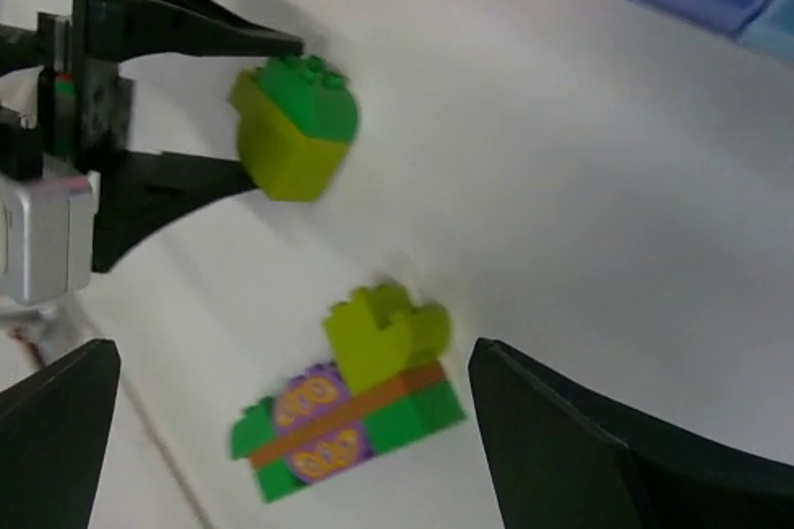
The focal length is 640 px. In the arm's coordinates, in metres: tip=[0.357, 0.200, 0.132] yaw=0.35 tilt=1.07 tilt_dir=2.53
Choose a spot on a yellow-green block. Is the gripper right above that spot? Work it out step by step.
Yellow-green block: pixel (382, 335)
Where the gripper would land: (561, 303)
Gap right in the picture ≈ -0.067 m
Gap up in the picture ≈ -0.017 m
Picture right, in the arm's axes = (cos(yaw), sin(yaw)) = (cos(0.35), sin(0.35)) = (0.939, 0.343)
Picture up, in the arm's axes = (-sin(yaw), cos(yaw)) = (-0.343, 0.939)
Move = gap right * picture right + gap up * picture up = -0.067 * (0.939, 0.343) + (-0.017) * (-0.343, 0.939) = (-0.057, -0.039) m
Target = tip + move = (0.357, 0.200) + (-0.057, -0.039) = (0.300, 0.161) m
Length of the move = sqrt((-0.057)^2 + (-0.039)^2) = 0.069 m
Lined up (within 0.02 m)? 0.069 >= 0.02, so no
